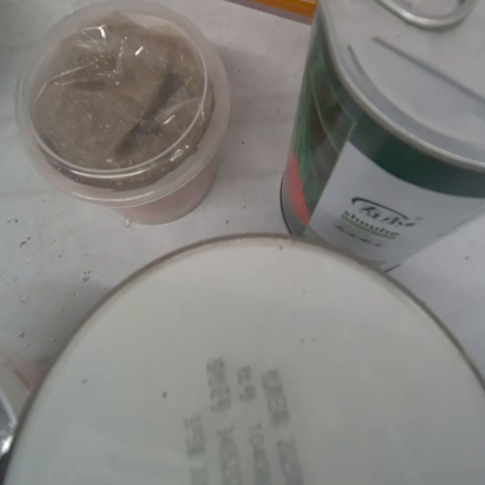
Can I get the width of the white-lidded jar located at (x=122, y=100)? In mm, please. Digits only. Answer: 82
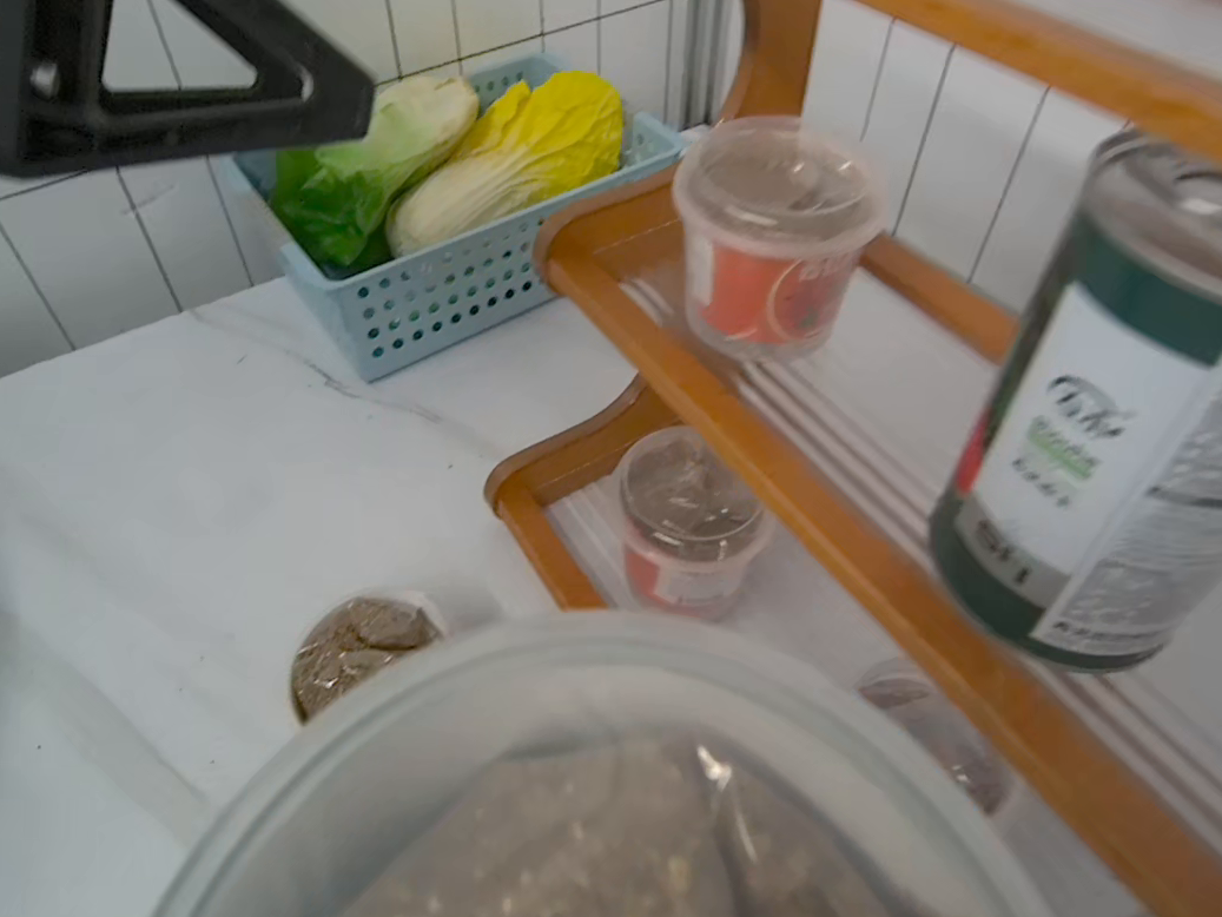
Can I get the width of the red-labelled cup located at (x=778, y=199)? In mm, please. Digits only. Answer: 73
